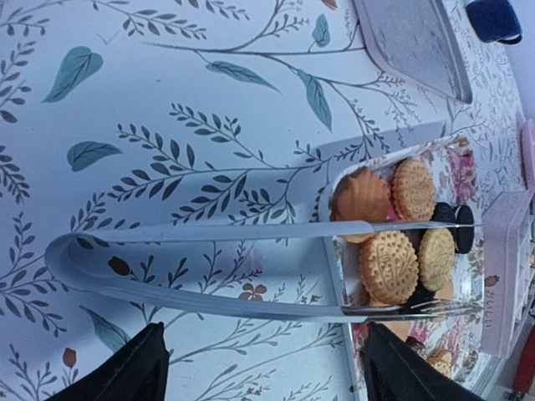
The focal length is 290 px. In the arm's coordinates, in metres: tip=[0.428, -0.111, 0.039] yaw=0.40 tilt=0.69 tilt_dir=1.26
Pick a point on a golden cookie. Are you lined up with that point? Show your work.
Golden cookie: at (387, 258)
Spot straight below the gripper: (228, 310)
Gap right in the image: about 0.092 m
Gap up in the image: about 0.018 m
Image right, in the arm's axes = (cos(yaw), sin(yaw)) = (cos(0.40), sin(0.40)) = (0.921, 0.389)
Image up, in the arm's axes = (-sin(yaw), cos(yaw)) = (-0.389, 0.921)
Move = gap right * image right + gap up * image up = 0.092 * (0.921, 0.389) + 0.018 * (-0.389, 0.921) = (0.078, 0.052) m
Target = tip + move = (0.428, -0.111) + (0.078, 0.052) = (0.506, -0.059) m
Length of the move = sqrt(0.078^2 + 0.052^2) = 0.094 m
Lined up (within 0.02 m)? 0.094 >= 0.02, so no
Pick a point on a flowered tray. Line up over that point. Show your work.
Flowered tray: at (448, 158)
Spot straight below the gripper: (228, 310)
Gap right in the image: about 0.216 m
Gap up in the image: about 0.095 m
Image right, in the arm's axes = (cos(yaw), sin(yaw)) = (cos(0.40), sin(0.40)) = (0.921, 0.389)
Image up, in the arm's axes = (-sin(yaw), cos(yaw)) = (-0.389, 0.921)
Move = gap right * image right + gap up * image up = 0.216 * (0.921, 0.389) + 0.095 * (-0.389, 0.921) = (0.162, 0.172) m
Target = tip + move = (0.428, -0.111) + (0.162, 0.172) = (0.590, 0.061) m
Length of the move = sqrt(0.162^2 + 0.172^2) = 0.236 m
Lined up to begin with (within 0.02 m)? 0.236 >= 0.02, so no
